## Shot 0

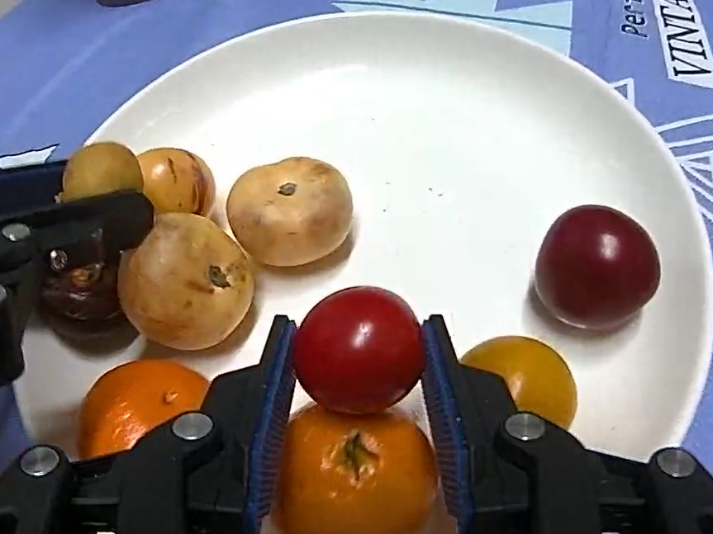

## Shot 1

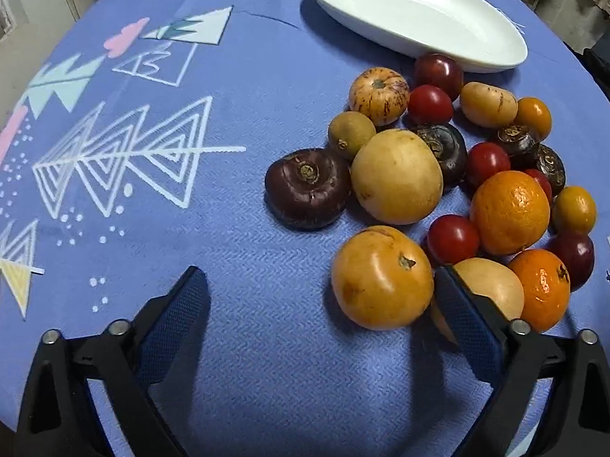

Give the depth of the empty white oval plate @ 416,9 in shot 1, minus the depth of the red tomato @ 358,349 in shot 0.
17.8 centimetres.
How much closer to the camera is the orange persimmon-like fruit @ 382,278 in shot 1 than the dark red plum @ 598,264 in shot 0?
3.7 centimetres.
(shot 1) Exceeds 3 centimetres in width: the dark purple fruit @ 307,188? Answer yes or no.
Yes.
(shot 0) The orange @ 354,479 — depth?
10.5 centimetres.
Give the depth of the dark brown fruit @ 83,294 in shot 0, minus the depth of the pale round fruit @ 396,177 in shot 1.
4.2 centimetres.
